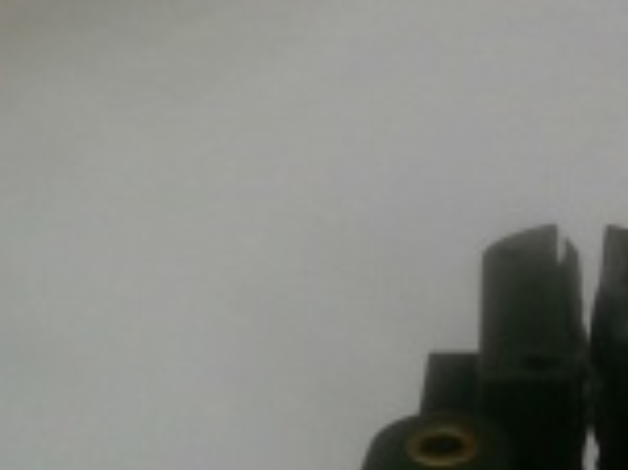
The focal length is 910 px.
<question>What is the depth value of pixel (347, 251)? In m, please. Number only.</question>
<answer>0.235</answer>
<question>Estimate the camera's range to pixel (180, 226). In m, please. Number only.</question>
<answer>0.249</answer>
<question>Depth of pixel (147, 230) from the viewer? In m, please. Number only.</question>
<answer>0.249</answer>
